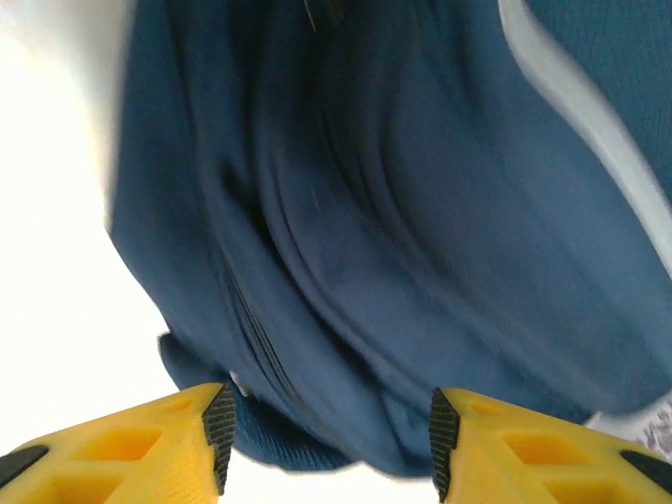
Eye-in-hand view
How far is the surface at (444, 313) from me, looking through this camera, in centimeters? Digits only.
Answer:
14.7
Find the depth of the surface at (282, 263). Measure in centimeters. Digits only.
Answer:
14.2
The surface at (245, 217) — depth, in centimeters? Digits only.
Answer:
13.6
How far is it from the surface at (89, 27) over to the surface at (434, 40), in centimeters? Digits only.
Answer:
10.2
